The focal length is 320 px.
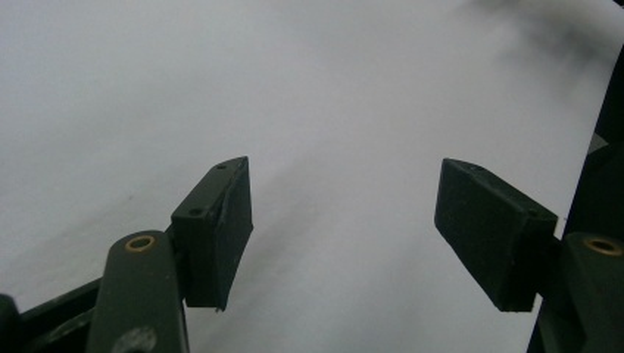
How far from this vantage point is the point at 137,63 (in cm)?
16.8

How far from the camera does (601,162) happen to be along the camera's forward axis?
0.816 ft

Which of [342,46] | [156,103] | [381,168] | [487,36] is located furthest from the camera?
[487,36]

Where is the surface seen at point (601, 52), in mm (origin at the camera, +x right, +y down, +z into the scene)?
(313, -135, 344)

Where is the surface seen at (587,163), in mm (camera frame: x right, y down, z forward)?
(217, -10, 249)

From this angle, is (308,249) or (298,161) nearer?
(308,249)

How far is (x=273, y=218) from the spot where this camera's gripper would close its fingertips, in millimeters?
52

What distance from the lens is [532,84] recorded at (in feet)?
0.907

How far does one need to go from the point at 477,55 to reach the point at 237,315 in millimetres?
275

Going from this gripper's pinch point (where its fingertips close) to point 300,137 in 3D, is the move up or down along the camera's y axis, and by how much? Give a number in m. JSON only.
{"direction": "up", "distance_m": 0.024}

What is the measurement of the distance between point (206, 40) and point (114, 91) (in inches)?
2.44

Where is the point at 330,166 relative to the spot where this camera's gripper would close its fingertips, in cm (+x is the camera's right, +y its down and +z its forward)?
(0.0, -0.7, 6.3)

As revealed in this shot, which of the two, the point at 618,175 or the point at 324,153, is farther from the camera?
the point at 618,175

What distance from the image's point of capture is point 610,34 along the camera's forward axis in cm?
36.8

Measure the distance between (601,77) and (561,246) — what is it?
361 mm

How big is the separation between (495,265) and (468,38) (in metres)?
0.263

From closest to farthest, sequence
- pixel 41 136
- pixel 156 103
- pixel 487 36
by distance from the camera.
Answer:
pixel 41 136 < pixel 156 103 < pixel 487 36

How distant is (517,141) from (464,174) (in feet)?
0.585

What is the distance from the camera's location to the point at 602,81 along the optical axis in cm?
31.6

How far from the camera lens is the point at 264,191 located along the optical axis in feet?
0.513

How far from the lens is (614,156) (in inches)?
9.91

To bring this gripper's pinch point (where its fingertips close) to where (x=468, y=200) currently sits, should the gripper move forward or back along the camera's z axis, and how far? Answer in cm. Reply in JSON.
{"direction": "back", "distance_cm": 2.1}

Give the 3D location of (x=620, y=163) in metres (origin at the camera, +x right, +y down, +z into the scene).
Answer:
(0.236, -0.010, 0.244)

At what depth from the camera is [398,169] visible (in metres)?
0.188

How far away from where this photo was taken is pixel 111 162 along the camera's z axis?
5.56 inches

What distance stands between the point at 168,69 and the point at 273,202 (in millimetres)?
93

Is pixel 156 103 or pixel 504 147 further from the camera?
pixel 504 147
